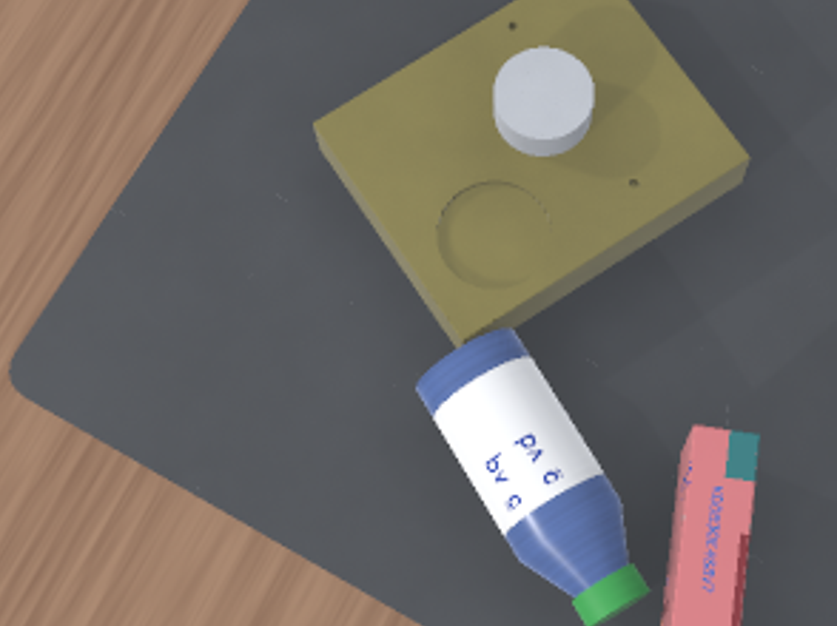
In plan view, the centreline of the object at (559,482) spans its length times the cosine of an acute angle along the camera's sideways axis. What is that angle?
60°
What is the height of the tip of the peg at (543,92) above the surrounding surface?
1.9 cm
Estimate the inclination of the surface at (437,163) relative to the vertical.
90°
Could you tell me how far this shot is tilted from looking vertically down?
17°
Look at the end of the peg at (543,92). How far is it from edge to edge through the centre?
4.4 cm
